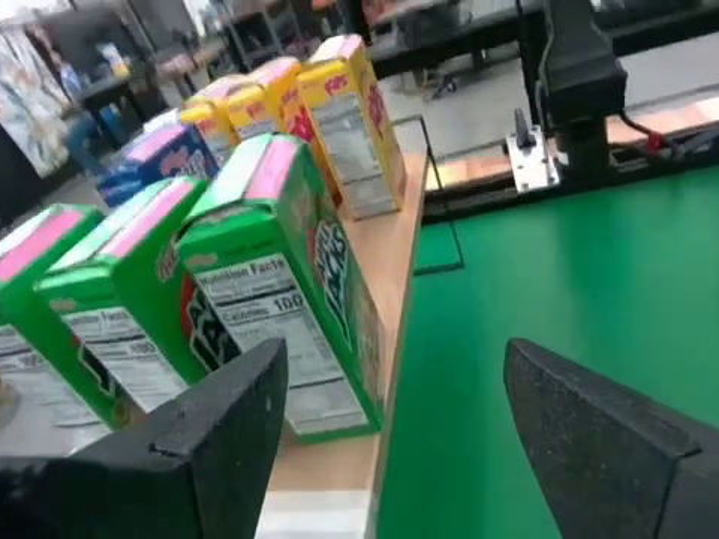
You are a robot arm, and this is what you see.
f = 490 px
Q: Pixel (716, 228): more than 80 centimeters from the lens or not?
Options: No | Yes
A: No
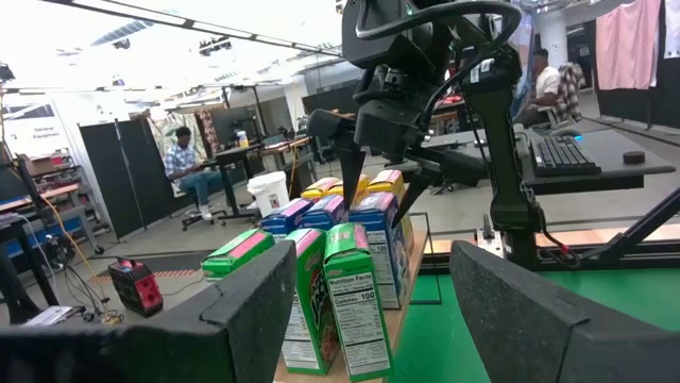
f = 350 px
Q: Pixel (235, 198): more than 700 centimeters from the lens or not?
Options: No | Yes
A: No
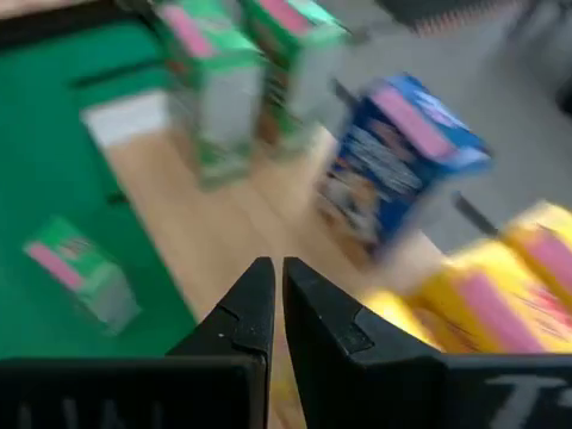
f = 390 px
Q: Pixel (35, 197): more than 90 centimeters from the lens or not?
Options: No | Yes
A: No
